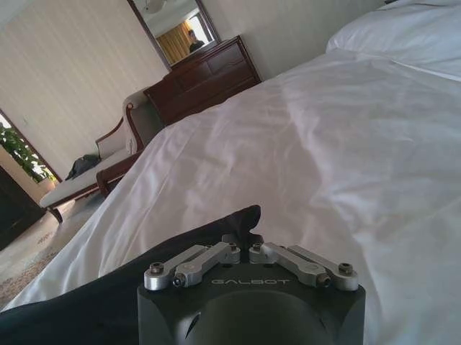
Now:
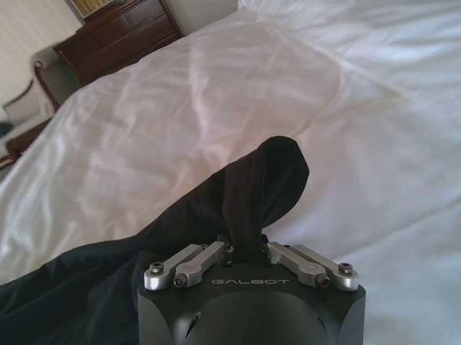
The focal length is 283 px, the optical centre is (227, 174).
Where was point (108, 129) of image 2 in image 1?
[203, 166]
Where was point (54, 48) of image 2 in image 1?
[144, 92]
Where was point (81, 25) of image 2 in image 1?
[168, 72]
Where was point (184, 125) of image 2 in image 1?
[298, 167]
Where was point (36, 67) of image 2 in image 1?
[128, 108]
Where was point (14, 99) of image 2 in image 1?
[105, 135]
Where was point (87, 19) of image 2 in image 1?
[174, 66]
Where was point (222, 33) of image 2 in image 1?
[319, 73]
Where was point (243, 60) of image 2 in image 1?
[358, 97]
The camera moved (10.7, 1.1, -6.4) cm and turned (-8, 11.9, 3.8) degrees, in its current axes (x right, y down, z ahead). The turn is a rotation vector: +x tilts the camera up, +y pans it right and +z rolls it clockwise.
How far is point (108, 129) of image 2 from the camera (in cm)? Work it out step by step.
Same point in image 1: (203, 166)
Lens distortion: small
With the camera's turn undone = (203, 166) rotated by (8, -11.9, -3.8) degrees = (139, 129)
Disparity in x = 139 - 108 = 31 px
Pixels from centre = 139 - 227 = -88 px
Depth = (focal length · move right - pixels from centre · move ahead) / disparity = (283 · 10.7 - (-88) · (-6.4)) / 31 = (3028.1 - 563.2) / 31 = 2464.9 / 31 = 79.5 cm
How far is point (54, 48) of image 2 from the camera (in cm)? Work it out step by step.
Same point in image 1: (144, 92)
Lens distortion: small
With the camera's turn undone = (144, 92) rotated by (8, -11.9, -3.8) degrees = (60, 46)
Disparity in x = 60 - 54 = 6 px, too small to triangulate
Estimated depth ≈ 269.2 cm
